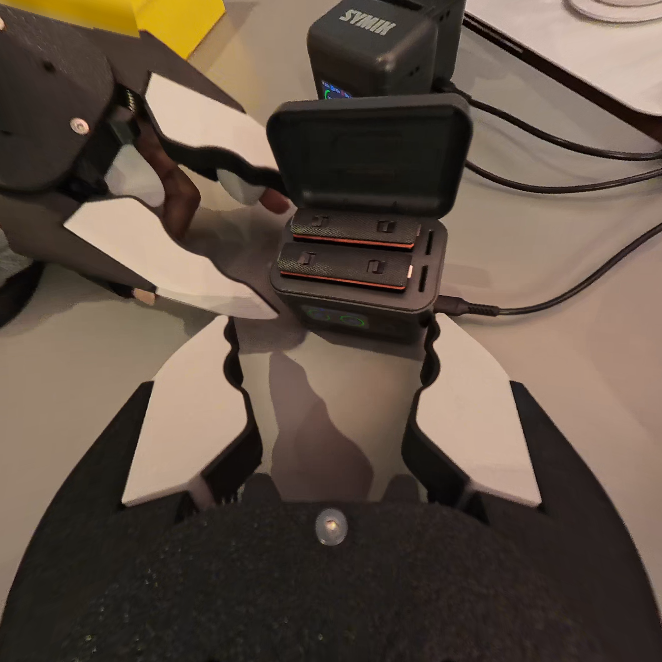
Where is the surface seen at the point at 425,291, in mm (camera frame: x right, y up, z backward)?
(38, 16, -112)

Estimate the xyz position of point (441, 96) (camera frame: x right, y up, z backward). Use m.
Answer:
(0.035, 0.074, -0.088)

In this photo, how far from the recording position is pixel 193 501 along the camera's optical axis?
6.0cm

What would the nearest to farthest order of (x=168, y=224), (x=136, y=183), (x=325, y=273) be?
(x=325, y=273), (x=136, y=183), (x=168, y=224)

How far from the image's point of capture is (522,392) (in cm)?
8.2

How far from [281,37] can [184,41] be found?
10.7 cm

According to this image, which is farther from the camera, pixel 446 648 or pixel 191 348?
pixel 191 348

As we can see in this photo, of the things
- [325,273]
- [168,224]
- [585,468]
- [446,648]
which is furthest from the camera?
[168,224]

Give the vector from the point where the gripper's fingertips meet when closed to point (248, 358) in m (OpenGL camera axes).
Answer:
(-0.051, -0.025, -0.028)

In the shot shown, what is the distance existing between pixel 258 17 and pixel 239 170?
1.035ft

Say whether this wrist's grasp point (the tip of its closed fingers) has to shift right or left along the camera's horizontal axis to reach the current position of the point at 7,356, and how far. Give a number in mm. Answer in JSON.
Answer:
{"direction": "left", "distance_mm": 249}

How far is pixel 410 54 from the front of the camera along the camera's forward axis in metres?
0.15

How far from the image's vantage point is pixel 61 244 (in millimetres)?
111

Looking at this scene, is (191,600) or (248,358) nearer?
(191,600)

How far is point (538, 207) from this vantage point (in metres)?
0.17

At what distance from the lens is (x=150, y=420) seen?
0.07 metres

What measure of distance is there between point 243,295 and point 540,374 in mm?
150

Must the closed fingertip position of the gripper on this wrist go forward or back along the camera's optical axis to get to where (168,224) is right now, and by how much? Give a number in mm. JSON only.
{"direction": "forward", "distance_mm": 34}

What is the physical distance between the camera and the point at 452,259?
0.546ft

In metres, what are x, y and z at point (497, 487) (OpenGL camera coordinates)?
(0.035, -0.033, -0.059)

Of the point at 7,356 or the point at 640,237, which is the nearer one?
the point at 640,237

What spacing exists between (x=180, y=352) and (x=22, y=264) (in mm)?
212

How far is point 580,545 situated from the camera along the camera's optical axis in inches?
1.98

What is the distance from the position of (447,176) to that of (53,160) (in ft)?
0.50

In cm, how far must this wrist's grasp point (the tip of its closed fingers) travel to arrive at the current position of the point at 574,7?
30.1

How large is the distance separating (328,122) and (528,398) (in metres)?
0.11

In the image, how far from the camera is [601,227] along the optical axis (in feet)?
0.51
